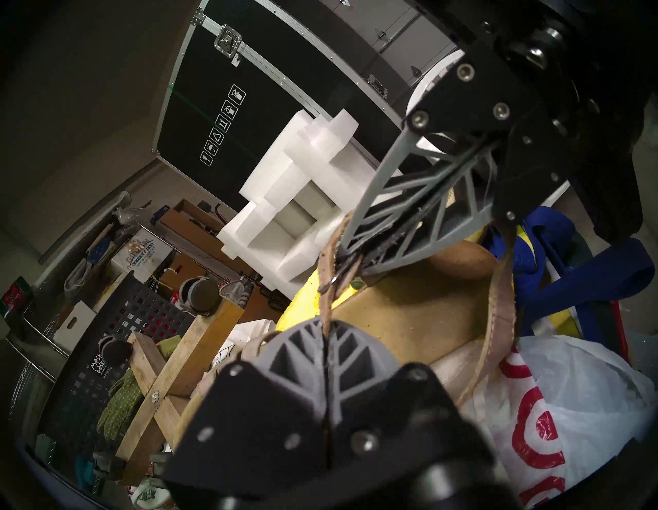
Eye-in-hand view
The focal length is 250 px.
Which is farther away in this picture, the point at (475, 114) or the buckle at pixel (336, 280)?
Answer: The buckle at pixel (336, 280) is farther.
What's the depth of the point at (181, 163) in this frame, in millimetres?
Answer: Close to 1333 millimetres.
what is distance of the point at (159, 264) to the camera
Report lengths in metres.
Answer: Roughly 1.93 metres from the viewpoint.
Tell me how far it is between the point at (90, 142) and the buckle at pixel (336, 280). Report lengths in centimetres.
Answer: It's about 353 centimetres.
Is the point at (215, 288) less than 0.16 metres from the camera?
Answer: no
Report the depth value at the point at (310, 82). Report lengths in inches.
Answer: That's 36 inches.
